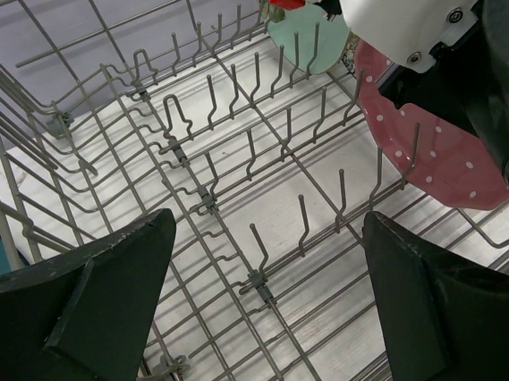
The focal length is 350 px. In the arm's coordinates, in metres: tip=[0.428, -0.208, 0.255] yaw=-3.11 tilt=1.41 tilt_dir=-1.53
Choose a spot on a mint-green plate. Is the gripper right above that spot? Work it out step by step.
Mint-green plate: at (301, 21)
Going straight down, the gripper lands at: (278, 308)
Gap right in the picture ≈ 0.026 m
Gap up in the picture ≈ 0.319 m
Picture right, in the arm's axes = (cos(yaw), sin(yaw)) = (cos(-3.11), sin(-3.11)) = (-1.000, -0.032)
Picture up, in the arm's axes = (-sin(yaw), cos(yaw)) = (0.032, -1.000)
Move = gap right × picture right + gap up × picture up = 0.026 × (-1.000, -0.032) + 0.319 × (0.032, -1.000) = (-0.016, -0.320) m
Target = tip + move = (0.428, -0.208) + (-0.016, -0.320) = (0.412, -0.528) m
Length of the move = √((-0.016)² + (-0.320)²) = 0.320 m
Lined up (within 0.02 m)? 0.320 ≥ 0.02, so no
